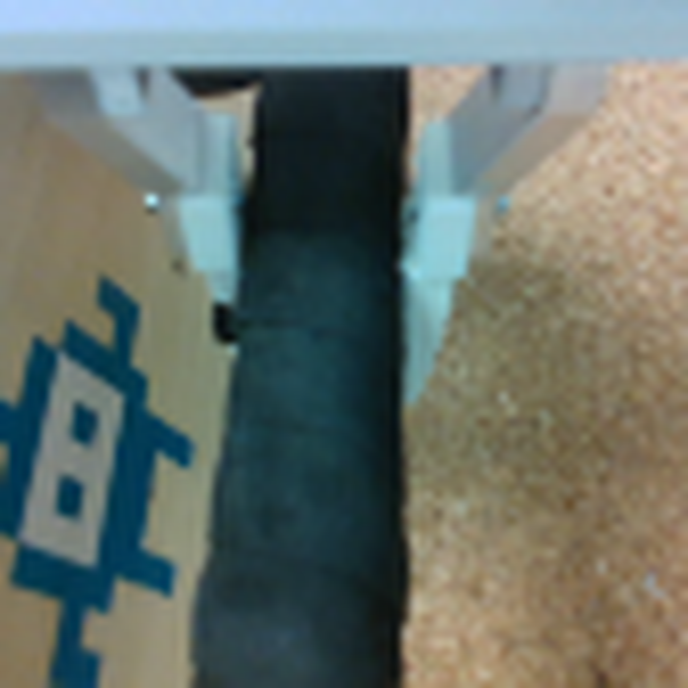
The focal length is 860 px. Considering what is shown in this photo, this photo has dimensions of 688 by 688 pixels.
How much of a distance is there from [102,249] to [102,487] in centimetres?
5.4

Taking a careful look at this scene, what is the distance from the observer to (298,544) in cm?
12.1

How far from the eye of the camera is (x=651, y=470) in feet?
0.792

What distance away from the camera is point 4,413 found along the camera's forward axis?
0.167 metres

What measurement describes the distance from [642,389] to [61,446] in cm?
16.2

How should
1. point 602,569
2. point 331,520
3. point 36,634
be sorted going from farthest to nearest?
point 602,569 > point 36,634 > point 331,520

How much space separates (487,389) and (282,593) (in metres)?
0.158

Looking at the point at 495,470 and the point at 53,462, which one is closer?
the point at 53,462

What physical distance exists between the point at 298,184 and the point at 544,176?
15.3cm

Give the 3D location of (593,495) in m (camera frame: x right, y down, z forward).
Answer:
(0.068, 0.042, 0.244)

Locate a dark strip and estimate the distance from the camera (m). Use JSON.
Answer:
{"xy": [307, 454], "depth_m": 0.126}

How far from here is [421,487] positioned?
260 mm

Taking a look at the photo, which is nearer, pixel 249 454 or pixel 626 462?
pixel 249 454

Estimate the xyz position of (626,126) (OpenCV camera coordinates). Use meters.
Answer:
(0.090, -0.072, 0.287)

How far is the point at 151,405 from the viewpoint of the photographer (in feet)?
0.692

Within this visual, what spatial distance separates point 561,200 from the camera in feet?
0.931

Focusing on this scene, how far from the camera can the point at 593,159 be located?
286 millimetres

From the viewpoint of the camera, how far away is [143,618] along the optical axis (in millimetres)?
197
